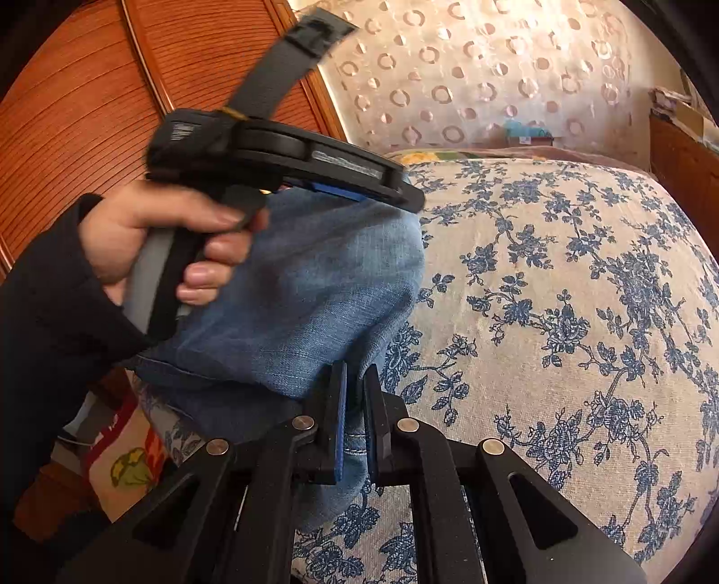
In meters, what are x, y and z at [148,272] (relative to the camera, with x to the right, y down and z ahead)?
(-0.110, -0.014, 0.120)

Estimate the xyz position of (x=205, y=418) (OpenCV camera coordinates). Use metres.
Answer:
(-0.100, 0.082, 0.157)

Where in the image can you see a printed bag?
[126, 458]

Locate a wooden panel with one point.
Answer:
(81, 90)

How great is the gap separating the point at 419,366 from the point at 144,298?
6.33 inches

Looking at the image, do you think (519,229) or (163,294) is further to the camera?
(519,229)

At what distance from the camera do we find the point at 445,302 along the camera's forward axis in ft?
0.587

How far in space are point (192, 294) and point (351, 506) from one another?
0.138 m

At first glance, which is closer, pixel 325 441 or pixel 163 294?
pixel 325 441

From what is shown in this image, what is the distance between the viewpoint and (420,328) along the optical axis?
17.1 cm

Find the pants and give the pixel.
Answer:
(306,297)

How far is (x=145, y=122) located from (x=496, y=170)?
97.9cm

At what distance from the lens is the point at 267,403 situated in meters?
0.141

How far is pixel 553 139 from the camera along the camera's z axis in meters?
1.168

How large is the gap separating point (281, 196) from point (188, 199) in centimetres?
15.6

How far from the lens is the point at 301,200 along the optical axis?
0.245m

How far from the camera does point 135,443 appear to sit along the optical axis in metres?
0.462

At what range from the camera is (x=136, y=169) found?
1.951 ft

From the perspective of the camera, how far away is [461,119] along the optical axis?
1.560 meters

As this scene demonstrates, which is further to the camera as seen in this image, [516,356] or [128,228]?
[516,356]
